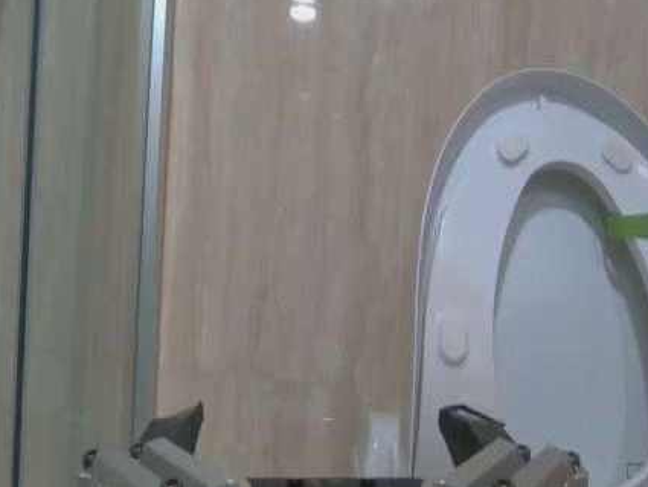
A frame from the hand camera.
the spot at (520, 220) or the spot at (151, 55) farther away:
the spot at (151, 55)
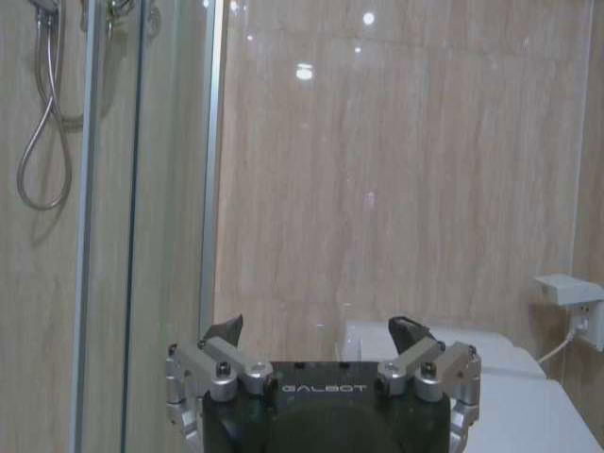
the spot at (135, 280) or the spot at (56, 397) farther away:
the spot at (56, 397)
